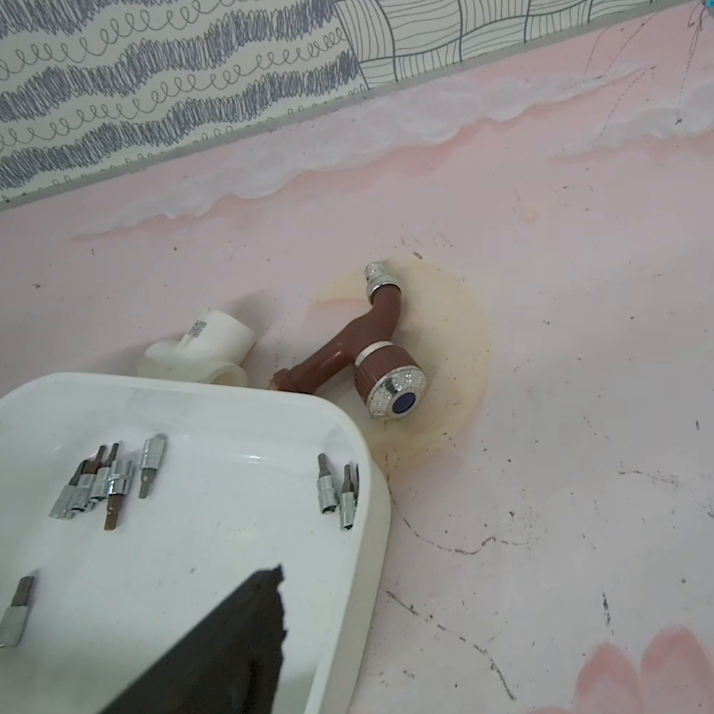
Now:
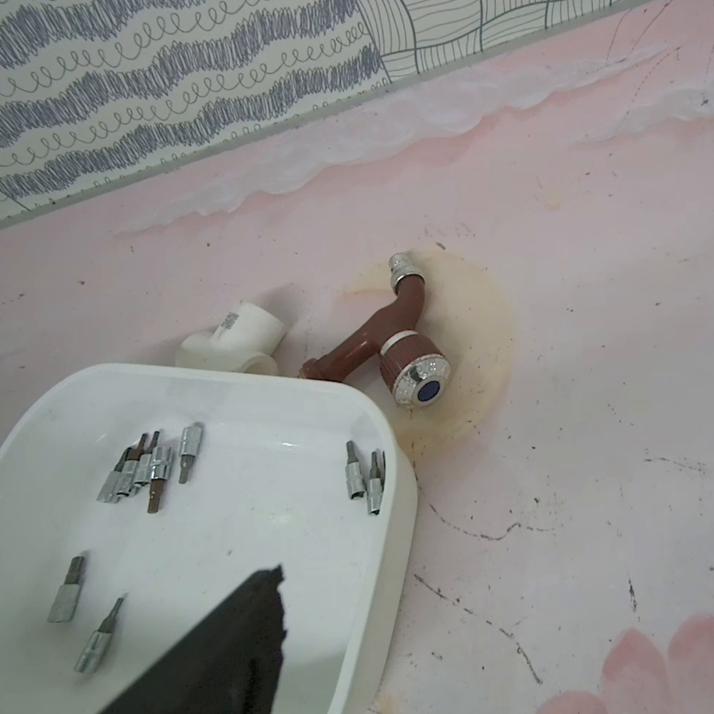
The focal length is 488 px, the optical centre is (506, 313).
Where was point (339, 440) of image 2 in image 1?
[310, 453]
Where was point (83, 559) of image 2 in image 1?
[33, 579]
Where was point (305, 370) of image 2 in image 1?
[275, 380]
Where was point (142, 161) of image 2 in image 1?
[105, 161]
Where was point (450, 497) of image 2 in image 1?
[424, 511]
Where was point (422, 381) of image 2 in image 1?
[397, 393]
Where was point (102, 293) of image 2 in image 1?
[59, 297]
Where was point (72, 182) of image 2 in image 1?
[29, 179]
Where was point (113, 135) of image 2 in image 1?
[75, 132]
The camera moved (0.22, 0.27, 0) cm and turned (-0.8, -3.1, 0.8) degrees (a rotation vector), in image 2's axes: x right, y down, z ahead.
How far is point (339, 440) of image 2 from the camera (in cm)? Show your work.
Match in image 1: (310, 453)
Lens distortion: small, but non-square pixels can throw off triangulation
Estimated depth ≈ 30.4 cm
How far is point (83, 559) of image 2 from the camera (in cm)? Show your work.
Match in image 1: (33, 579)
Lens distortion: small, but non-square pixels can throw off triangulation
Estimated depth ≈ 30.1 cm
